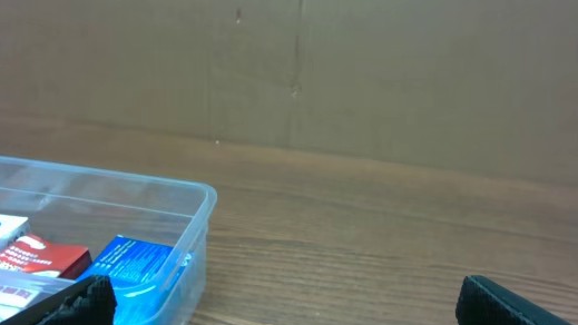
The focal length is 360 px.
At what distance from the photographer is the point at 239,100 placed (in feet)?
2.063

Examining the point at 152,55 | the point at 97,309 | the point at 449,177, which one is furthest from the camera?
the point at 152,55

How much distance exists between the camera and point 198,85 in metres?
0.630

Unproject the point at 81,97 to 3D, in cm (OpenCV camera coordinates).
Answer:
(-39.5, -12.4, 67.6)

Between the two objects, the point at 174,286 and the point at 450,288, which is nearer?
the point at 174,286

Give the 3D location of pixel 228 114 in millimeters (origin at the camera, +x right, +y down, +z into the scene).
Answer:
(-107, -86, 642)

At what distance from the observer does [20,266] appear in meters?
0.300

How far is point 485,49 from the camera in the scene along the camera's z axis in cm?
53.7

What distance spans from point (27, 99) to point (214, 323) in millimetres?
657

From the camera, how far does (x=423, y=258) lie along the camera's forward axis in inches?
15.63

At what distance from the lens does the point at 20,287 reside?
20.4cm

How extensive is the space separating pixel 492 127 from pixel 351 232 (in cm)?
32.0

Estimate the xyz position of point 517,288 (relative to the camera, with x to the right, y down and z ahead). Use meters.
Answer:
(0.229, 0.127, 0.364)

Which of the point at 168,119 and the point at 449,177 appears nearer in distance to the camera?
the point at 449,177

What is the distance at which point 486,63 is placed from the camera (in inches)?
21.42

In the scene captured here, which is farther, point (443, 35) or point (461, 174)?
point (461, 174)

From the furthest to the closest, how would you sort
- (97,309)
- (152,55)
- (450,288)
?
(152,55)
(450,288)
(97,309)

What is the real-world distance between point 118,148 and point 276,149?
0.882 feet

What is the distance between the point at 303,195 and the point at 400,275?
0.582 ft

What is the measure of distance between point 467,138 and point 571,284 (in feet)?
0.889

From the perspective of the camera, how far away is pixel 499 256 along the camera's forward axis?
410 mm

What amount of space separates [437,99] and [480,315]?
21.36 inches

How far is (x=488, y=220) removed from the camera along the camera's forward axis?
0.472 meters
